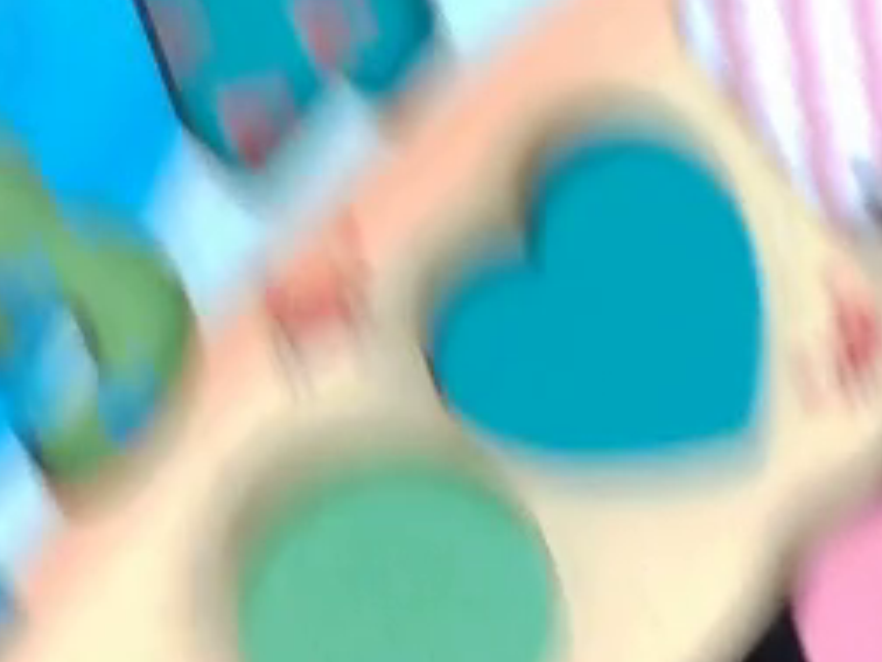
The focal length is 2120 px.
If each half of the frame held a separate inventory, which half's inventory, left or right, would contain the teal heart?
right
Left or right: which direction should I push the teal heart to close its gap with the photo's centre line?
left
